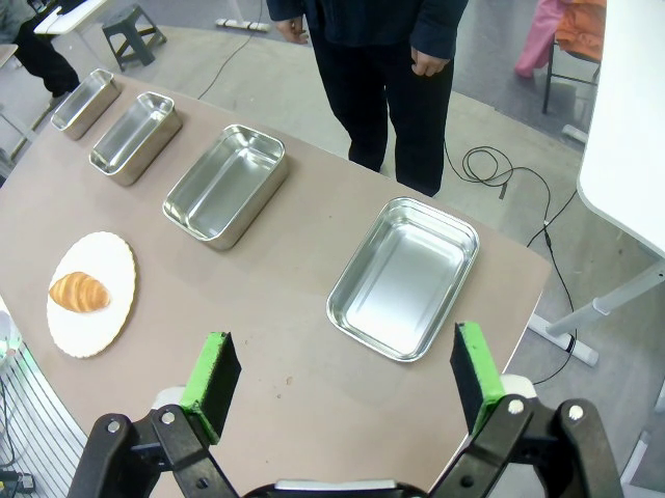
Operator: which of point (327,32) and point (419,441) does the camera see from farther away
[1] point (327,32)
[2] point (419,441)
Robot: [1]
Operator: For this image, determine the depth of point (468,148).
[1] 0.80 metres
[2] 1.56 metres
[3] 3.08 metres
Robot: [2]
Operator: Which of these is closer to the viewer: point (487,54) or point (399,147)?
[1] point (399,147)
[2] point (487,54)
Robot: [1]
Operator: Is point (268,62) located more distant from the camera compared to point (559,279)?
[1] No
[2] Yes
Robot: [2]
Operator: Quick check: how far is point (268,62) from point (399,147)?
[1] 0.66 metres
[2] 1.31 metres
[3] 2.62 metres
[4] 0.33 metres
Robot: [2]
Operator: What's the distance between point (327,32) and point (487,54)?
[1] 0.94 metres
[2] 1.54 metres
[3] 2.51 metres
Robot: [2]
